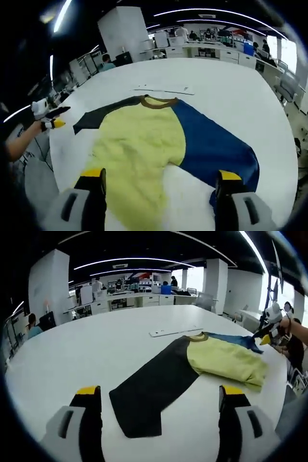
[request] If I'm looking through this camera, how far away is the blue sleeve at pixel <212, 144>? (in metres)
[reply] 0.197 meters from the camera.
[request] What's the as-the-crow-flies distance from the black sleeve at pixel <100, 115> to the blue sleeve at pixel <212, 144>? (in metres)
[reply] That's roughly 0.408 meters.
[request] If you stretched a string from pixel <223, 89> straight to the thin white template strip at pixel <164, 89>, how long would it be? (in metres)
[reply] Somewhere around 0.248 meters.
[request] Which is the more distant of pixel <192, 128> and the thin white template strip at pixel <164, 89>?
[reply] The thin white template strip at pixel <164, 89> is deeper.
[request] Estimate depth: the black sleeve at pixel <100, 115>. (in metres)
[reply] It's about 0.375 meters away.
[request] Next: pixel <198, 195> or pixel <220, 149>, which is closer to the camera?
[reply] pixel <198, 195>
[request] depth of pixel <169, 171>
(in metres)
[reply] Maybe 0.184 meters.
